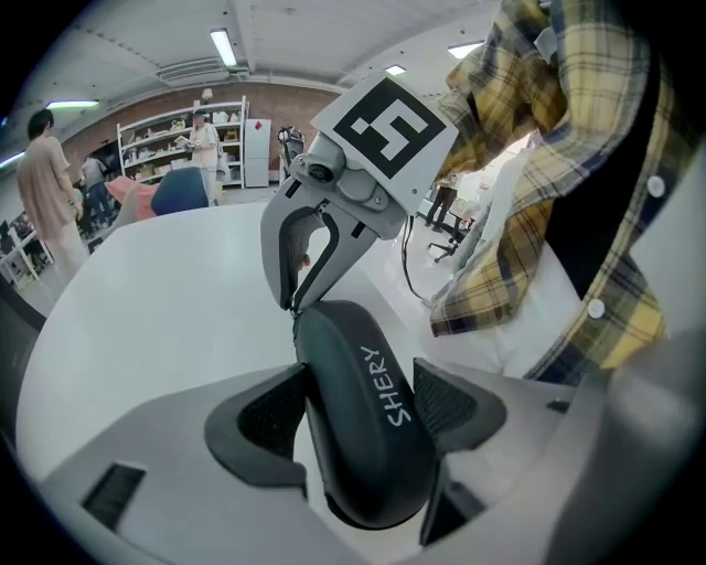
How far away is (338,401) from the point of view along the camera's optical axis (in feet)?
0.246

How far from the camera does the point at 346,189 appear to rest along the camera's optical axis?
10.8 centimetres

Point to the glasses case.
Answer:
(370, 425)

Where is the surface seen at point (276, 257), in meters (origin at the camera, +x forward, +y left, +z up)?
(0.132, 0.067, 0.020)

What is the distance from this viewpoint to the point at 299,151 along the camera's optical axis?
2.395 meters

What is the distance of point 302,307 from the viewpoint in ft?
0.453

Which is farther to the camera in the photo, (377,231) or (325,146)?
(377,231)

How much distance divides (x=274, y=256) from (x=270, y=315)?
0.247 ft

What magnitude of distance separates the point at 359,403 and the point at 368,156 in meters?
0.141

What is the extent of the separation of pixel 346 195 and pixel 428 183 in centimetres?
5.6

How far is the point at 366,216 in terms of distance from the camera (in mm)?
122

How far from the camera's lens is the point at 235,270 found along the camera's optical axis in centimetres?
20.6

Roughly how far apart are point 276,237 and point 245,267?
0.130 m

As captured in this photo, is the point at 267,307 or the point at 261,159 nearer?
the point at 267,307

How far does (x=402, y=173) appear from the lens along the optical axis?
3.61 inches

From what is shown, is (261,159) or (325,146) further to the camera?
(261,159)

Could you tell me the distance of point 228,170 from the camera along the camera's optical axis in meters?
2.670

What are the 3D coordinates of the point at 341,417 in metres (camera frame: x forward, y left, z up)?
(0.069, 0.007, -0.068)
